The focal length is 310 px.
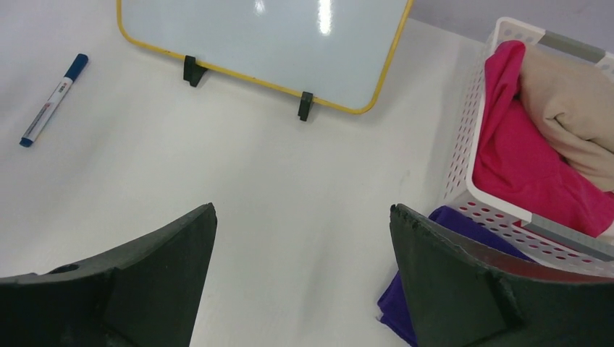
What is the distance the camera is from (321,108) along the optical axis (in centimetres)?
41.8

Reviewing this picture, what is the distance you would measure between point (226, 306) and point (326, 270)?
10.4cm

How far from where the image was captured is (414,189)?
378mm

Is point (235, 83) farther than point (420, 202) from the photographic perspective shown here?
Yes

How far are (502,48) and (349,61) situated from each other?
0.570ft

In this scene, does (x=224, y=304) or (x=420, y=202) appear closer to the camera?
(x=224, y=304)

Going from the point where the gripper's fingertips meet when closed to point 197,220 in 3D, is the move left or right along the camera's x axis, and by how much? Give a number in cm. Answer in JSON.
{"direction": "left", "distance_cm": 4.1}

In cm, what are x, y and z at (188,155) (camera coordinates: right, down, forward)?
(-13.7, -2.3, 36.6)

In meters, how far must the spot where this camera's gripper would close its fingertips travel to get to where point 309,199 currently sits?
0.208

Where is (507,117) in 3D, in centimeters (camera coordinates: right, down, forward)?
(22.1, -6.2, 33.9)

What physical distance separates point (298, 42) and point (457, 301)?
0.339m

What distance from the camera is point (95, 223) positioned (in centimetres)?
32.0

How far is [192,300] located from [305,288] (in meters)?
0.210

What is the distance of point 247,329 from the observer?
292 millimetres

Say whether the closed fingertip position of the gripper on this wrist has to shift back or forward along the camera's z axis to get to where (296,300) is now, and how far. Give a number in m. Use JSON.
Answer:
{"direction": "forward", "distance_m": 0.158}

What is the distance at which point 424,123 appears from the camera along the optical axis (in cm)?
42.5

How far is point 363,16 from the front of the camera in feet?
1.103

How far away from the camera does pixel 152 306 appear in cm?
8.8

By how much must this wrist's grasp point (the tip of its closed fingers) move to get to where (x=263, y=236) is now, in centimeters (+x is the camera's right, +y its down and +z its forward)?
(-4.2, 4.9, 18.3)

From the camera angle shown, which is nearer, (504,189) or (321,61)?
(504,189)

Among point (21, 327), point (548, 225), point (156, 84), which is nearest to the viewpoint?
point (21, 327)

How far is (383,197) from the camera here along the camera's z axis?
36.8 centimetres

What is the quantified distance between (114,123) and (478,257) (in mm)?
410

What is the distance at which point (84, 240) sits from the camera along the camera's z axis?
311mm

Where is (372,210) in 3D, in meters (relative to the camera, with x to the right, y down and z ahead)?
(0.077, 0.041, 0.359)

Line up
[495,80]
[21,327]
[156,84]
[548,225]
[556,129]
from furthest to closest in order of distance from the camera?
[156,84]
[495,80]
[556,129]
[548,225]
[21,327]

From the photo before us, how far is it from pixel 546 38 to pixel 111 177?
57.0 cm
